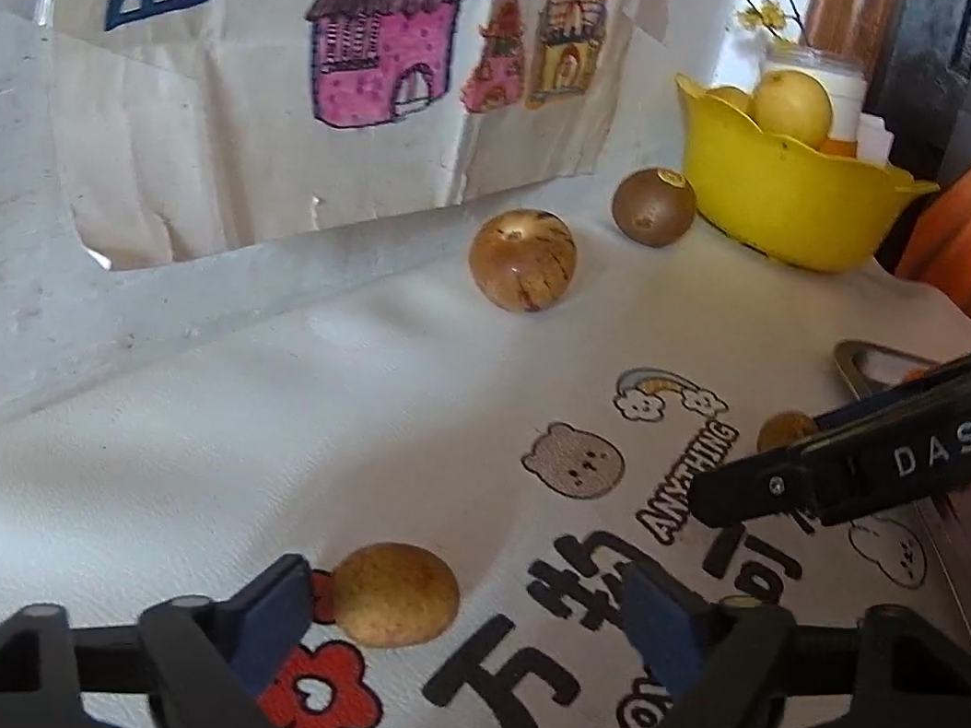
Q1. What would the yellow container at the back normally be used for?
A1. Holding fruit or other items

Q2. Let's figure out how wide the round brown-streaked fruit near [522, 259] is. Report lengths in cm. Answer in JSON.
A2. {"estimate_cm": 4.8}

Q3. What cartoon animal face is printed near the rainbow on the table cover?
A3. It is a pinkish-brown bear face.

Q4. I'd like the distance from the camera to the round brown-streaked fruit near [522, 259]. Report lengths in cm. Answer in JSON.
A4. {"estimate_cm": 29.0}

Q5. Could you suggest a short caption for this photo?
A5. Robot gripper over a fruit-dotted tabletop

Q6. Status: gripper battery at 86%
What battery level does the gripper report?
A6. The gripper battery is at 86%.

